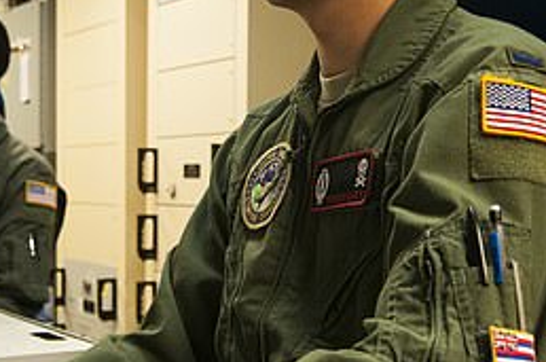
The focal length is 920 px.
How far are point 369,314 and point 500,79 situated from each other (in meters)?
0.26

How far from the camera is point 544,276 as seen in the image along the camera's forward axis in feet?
2.79

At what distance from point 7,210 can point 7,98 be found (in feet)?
7.68

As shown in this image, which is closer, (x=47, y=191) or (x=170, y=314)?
(x=170, y=314)

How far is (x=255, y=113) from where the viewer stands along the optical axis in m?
1.32

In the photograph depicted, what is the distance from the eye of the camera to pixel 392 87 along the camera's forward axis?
102 centimetres

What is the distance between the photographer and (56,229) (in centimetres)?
243

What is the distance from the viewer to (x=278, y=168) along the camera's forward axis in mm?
1117

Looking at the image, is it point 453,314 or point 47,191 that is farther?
point 47,191

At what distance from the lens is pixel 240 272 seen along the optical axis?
1.09 m

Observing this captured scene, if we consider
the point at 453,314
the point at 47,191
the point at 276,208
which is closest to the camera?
the point at 453,314

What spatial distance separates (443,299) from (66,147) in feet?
11.2

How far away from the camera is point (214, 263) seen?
4.02 ft

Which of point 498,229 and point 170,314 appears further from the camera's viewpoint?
point 170,314

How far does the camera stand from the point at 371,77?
1.03 metres

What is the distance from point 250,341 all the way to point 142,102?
271cm

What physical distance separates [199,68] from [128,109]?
478 millimetres

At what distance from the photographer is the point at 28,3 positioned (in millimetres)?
4530

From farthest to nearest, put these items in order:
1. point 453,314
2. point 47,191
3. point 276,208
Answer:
1. point 47,191
2. point 276,208
3. point 453,314

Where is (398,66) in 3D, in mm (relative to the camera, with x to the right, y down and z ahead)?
(133, -123, 1025)

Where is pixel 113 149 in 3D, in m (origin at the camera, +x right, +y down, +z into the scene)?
(-0.64, -0.13, 3.68)

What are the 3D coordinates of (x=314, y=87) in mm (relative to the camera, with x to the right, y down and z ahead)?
(49, -116, 1167)

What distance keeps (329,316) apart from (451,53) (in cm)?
30
